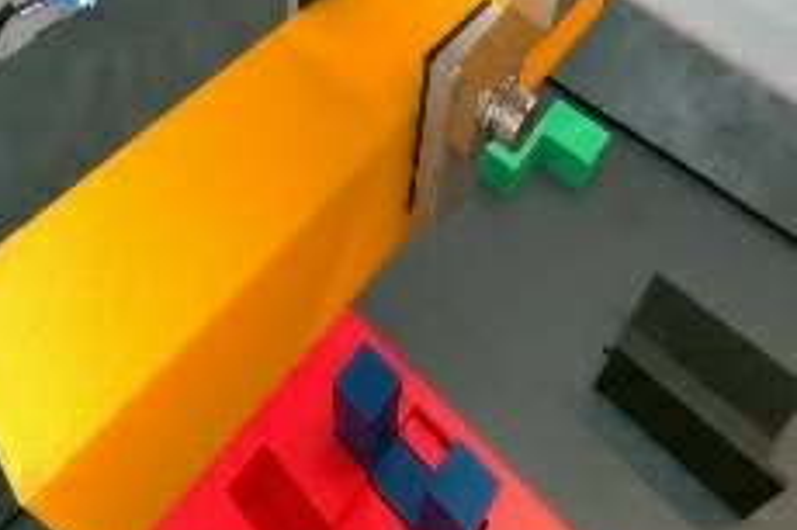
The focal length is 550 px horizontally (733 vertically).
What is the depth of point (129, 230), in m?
0.111
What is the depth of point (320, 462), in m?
0.356
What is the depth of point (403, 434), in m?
0.376
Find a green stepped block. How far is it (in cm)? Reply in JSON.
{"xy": [570, 147], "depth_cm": 52.8}
